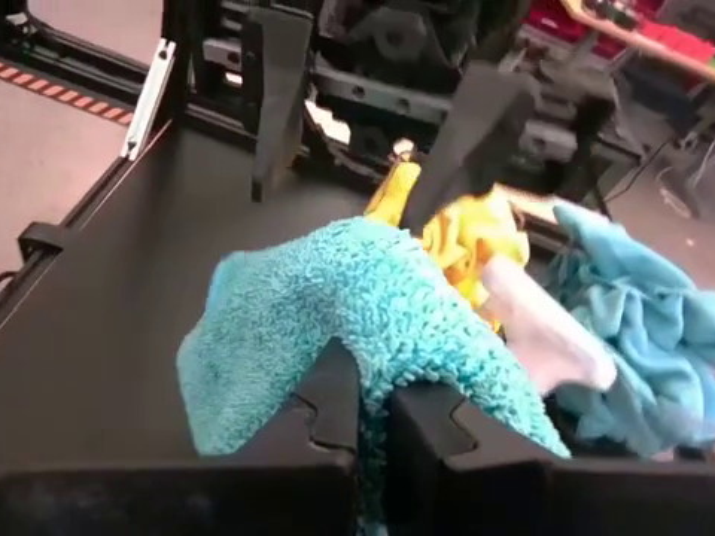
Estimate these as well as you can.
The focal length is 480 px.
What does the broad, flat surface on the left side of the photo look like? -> It is a plain, dark, smooth tabletop-like surface.
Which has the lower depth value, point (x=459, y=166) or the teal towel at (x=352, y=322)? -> teal towel at (x=352, y=322)
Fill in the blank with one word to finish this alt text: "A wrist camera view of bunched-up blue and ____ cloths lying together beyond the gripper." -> yellow
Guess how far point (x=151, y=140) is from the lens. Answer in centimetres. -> 59.2
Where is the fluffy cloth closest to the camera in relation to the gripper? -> It is held between the gripper's two dark jaws.
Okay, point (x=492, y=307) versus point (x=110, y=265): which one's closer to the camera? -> point (x=492, y=307)
